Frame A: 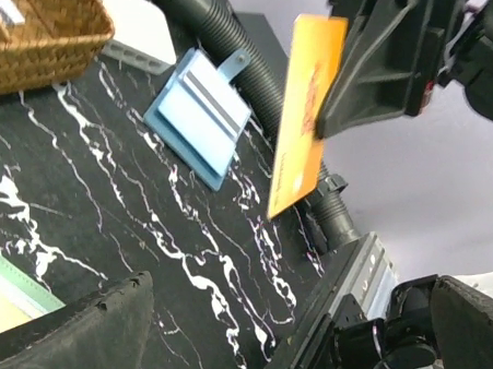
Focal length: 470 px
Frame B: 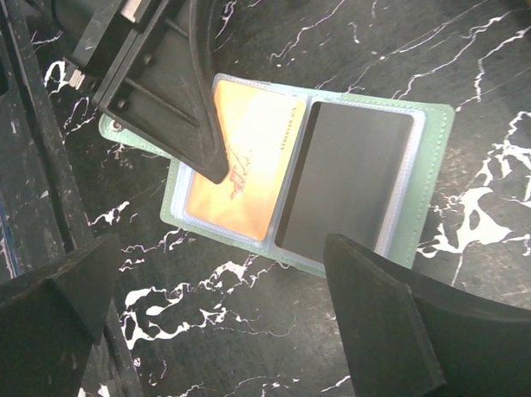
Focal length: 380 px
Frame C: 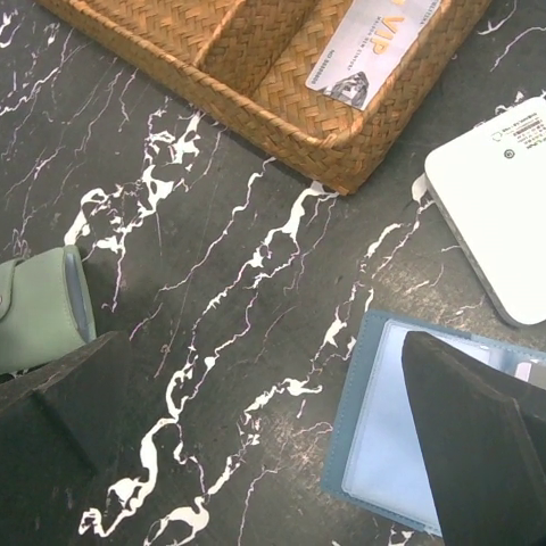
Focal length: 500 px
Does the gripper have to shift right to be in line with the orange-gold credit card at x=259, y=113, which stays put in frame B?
Yes.
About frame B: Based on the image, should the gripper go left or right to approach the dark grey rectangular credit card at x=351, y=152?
Right.
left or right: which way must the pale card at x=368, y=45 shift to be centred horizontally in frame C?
Left.
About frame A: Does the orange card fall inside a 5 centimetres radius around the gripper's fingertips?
No.
